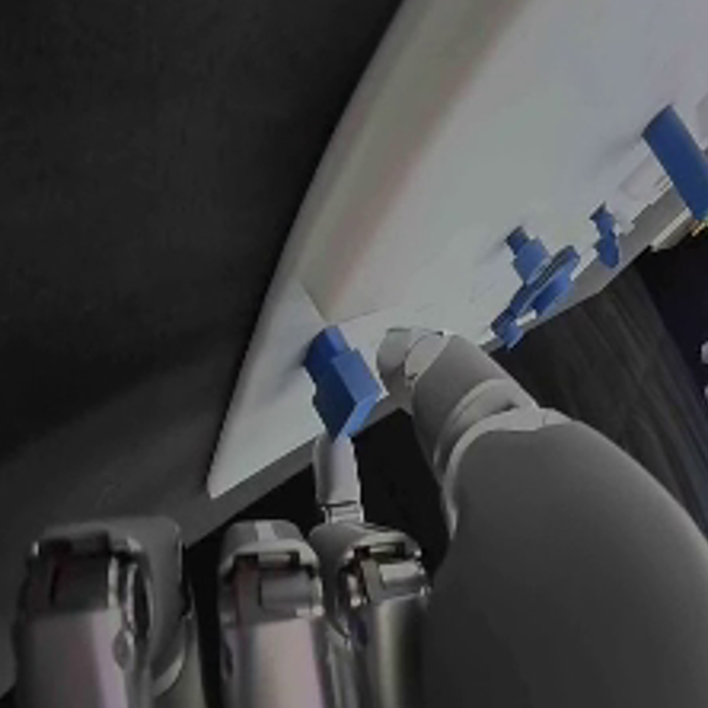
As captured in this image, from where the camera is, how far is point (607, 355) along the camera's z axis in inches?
53.09

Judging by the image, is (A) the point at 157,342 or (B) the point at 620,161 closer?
(A) the point at 157,342

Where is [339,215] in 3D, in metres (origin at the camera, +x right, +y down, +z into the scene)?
(-0.004, -0.025, 0.098)

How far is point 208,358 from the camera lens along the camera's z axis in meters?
0.128

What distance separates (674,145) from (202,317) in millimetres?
169

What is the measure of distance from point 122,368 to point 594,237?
33.3 centimetres

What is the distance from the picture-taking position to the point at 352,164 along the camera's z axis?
92 millimetres

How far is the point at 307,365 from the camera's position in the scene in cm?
15.1

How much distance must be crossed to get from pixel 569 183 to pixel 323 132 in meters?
0.096

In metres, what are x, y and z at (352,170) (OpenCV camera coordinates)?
(-0.001, -0.032, 0.092)

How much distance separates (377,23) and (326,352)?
3.24 inches

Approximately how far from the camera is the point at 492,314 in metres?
0.289

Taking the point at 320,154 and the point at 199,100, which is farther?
the point at 320,154

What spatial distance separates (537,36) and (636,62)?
53mm

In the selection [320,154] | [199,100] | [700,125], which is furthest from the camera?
[700,125]

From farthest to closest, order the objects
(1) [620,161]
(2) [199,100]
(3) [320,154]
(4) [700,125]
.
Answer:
(4) [700,125] > (1) [620,161] > (3) [320,154] > (2) [199,100]

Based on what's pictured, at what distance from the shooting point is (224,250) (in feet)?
0.333

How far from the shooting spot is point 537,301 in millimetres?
296

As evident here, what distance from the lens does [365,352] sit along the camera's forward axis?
177 millimetres

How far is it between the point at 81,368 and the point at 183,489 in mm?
94

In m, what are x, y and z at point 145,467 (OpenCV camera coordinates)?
(-0.074, 0.028, 0.142)

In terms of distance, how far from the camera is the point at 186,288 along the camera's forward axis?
10.2 cm

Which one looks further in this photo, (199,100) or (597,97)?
(597,97)
